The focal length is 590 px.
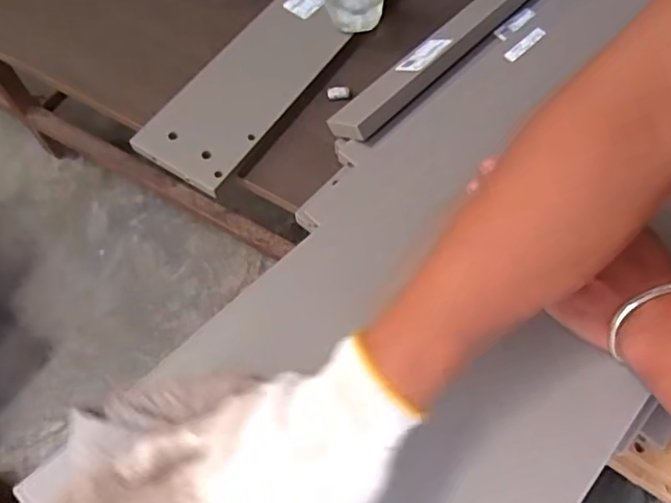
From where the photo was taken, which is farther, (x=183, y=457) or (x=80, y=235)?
(x=80, y=235)

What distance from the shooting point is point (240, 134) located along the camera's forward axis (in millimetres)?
676

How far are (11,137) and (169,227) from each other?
0.483 meters

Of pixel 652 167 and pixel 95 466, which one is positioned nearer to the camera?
pixel 652 167

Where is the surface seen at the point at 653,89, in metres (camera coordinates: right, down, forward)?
(0.171, -0.087, 0.301)

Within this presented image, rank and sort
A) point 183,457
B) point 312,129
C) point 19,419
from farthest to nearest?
point 19,419
point 312,129
point 183,457

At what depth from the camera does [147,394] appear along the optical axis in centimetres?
40.6

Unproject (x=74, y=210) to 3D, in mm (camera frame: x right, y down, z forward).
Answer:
(-571, -95, 1355)

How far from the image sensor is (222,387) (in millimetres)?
404

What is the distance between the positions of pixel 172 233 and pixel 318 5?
735mm

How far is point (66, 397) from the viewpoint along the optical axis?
1218 millimetres

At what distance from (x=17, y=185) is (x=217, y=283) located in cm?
52.0

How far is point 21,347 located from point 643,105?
1.238m

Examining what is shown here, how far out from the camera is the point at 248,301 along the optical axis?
46.5cm

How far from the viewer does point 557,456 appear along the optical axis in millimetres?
402

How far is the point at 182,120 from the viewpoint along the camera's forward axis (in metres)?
0.674

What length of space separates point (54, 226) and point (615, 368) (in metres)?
1.230

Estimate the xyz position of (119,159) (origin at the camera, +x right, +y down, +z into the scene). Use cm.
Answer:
(-43.9, -19.2, 124.0)

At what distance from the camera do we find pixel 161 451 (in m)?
0.385

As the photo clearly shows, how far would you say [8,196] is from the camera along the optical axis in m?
1.377

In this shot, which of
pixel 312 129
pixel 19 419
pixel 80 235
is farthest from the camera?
pixel 80 235

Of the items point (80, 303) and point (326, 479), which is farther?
point (80, 303)

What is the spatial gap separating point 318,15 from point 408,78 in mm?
233
